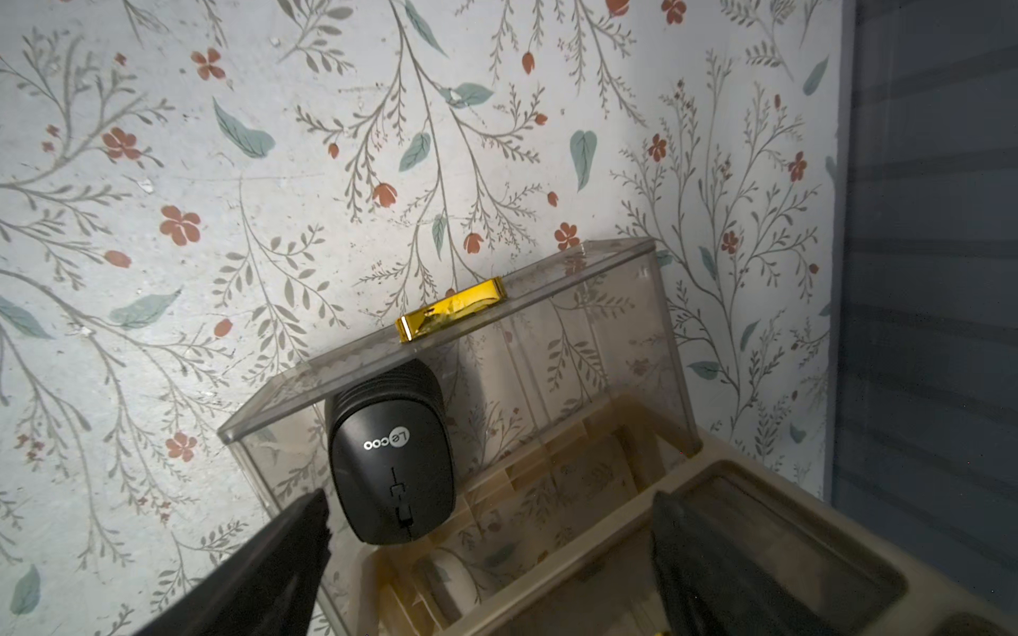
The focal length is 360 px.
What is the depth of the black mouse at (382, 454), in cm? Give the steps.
Physical size ≈ 5.4 cm
Edges: (330, 463), (449, 444)
Size in pixels = sqrt((449 - 330)^2 + (463 - 444)^2) = 121 px
Depth = focal length * physical size / size in pixels = 360 * 5.4 / 121 = 16.1 cm
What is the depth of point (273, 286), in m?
0.181
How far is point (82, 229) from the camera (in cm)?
15.5
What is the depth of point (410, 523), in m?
0.175
